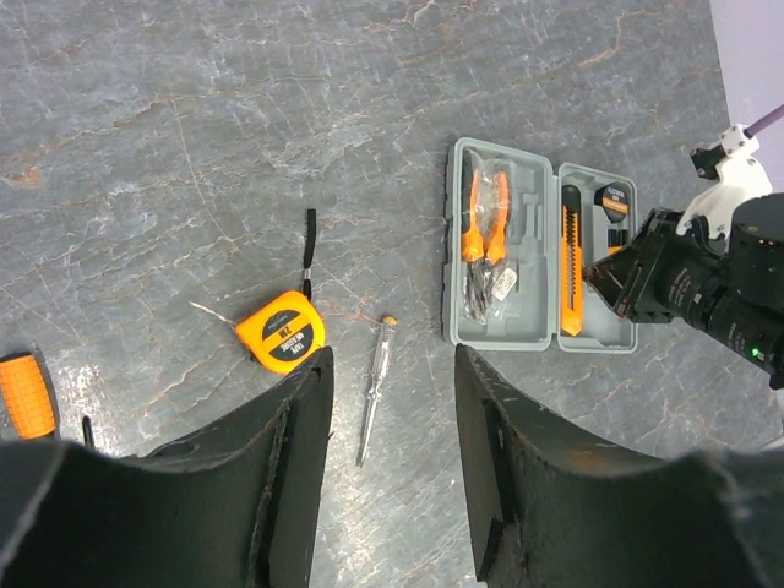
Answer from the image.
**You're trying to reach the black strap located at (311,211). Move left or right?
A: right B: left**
B

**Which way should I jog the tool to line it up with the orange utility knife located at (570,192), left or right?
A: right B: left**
A

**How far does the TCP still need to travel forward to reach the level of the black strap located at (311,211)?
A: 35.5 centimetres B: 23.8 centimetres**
B

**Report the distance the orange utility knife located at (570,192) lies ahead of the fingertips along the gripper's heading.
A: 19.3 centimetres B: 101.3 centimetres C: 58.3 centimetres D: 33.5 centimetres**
D

